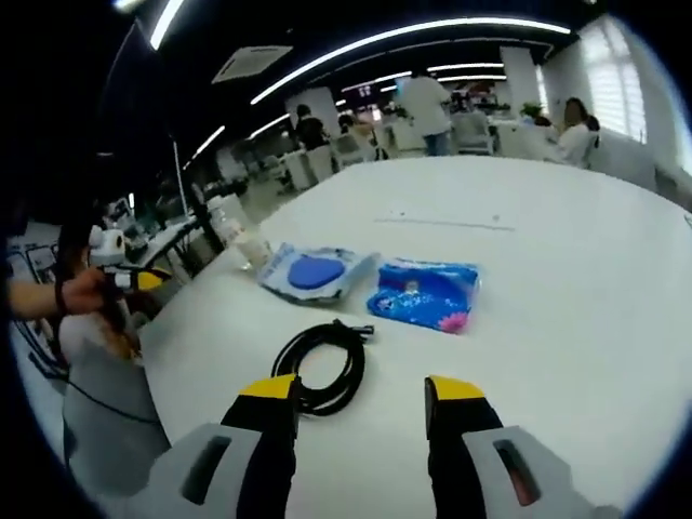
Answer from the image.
Where along the depth axis is the spot at pixel 397,193, counting from the camera? No need to be exact.
Answer: 24 inches
Compute the depth difference, the spot at pixel 274,94 minus the spot at pixel 224,248. No need to be exact.
Answer: 113 inches
nearer the camera? the spot at pixel 370,87 or the spot at pixel 502,151
Answer: the spot at pixel 502,151
Depth reading at the spot at pixel 303,289? No need to be exact.
Answer: 14 inches
Distance of the spot at pixel 190,401 from the lens? No need to be exact.
Answer: 9 inches
How far do you reckon the spot at pixel 397,193 is from the spot at pixel 502,151? No need to be exact.
Answer: 104 inches
